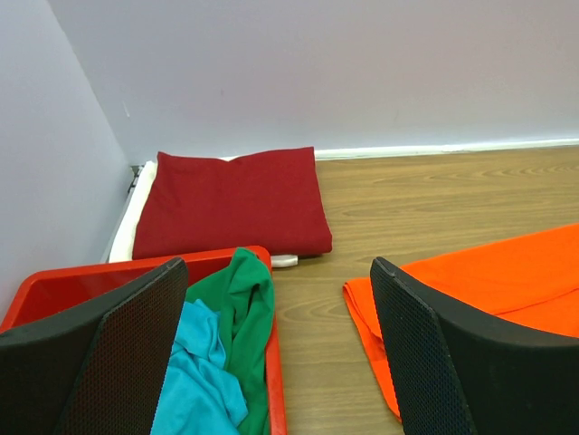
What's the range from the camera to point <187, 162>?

59.8 centimetres

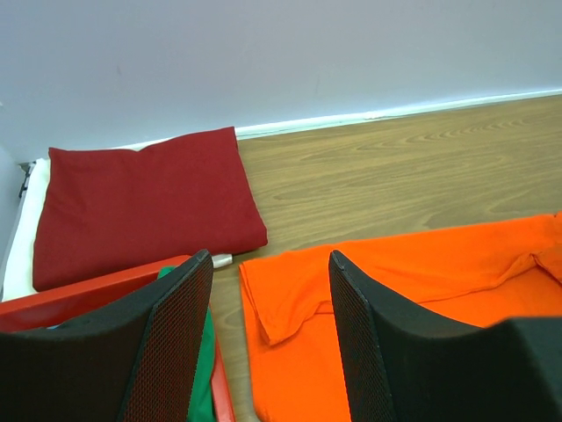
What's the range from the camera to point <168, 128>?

58.4 centimetres

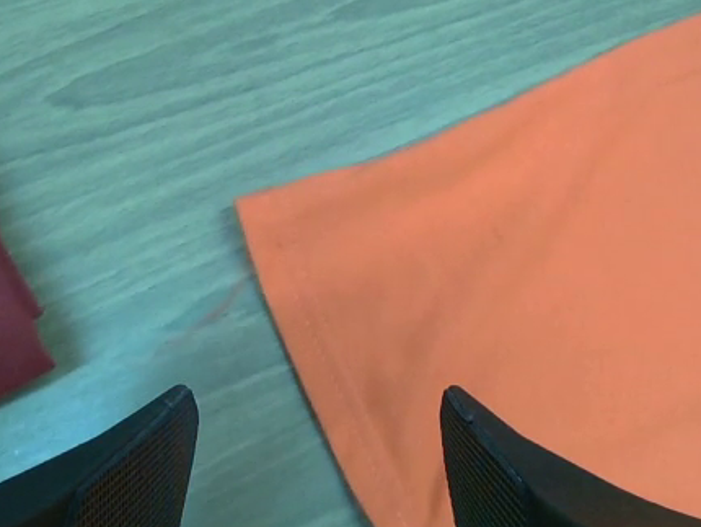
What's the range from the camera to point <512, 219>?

26.6 centimetres

